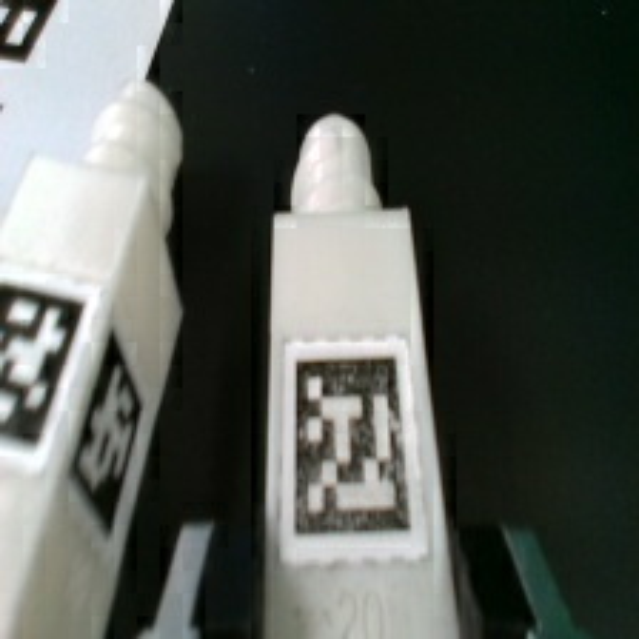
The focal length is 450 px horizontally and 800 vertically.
What's the depth to the spot at pixel column 84, row 506?
9 centimetres.

What distance separates the spot at pixel column 614, row 118 from the camera?
16 centimetres.

Let me know the depth of the spot at pixel column 183, row 61.
17 centimetres.

Checking: how far is the spot at pixel column 514, row 457 from my camera right now?
11 centimetres.

For the log: distance between the spot at pixel column 249, row 195 and the spot at pixel column 183, row 61?
5 centimetres.

which one is more distant the spot at pixel column 546, row 443 or the spot at pixel column 249, row 195
The spot at pixel column 249, row 195.

